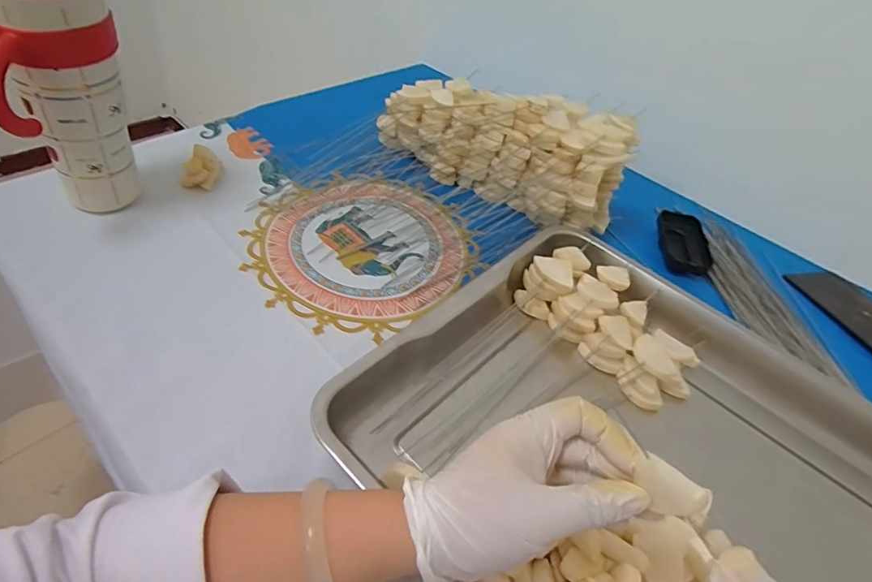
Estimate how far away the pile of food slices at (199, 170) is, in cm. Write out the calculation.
Edges: (202, 144), (202, 189)
Physical span ≈ 5.9 cm
Span in pixels = 189 - 144 = 45 px
Focal length ≈ 490 px
Depth = focal length * physical span / span in pixels = 490 * 5.9 / 45 = 64.2 cm
